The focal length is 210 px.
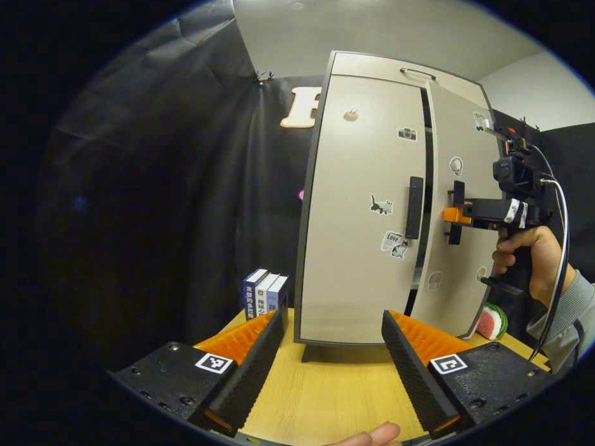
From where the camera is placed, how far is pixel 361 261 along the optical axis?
40.2 centimetres

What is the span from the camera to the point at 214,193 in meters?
0.71

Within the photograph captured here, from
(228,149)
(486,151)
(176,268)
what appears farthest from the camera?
(228,149)

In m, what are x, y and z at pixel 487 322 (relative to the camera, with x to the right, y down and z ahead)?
(0.670, 0.429, 0.412)

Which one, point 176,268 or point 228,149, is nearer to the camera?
point 176,268

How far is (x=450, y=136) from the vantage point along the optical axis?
12.11 inches

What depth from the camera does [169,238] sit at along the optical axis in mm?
502

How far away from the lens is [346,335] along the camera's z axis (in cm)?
43.0

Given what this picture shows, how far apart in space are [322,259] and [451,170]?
0.35 metres

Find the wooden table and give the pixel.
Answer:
[334, 394]

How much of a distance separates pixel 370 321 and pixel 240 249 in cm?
64.7

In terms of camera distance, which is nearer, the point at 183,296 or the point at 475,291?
the point at 475,291

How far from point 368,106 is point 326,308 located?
54.2cm

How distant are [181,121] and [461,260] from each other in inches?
31.19

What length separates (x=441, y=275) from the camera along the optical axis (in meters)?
0.33

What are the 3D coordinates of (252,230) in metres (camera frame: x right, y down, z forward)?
(-0.201, 0.036, 0.883)

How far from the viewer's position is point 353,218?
1.304ft

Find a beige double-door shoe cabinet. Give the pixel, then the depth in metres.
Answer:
(366, 183), 0.389 metres

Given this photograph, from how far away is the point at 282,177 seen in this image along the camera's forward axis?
85.8 centimetres
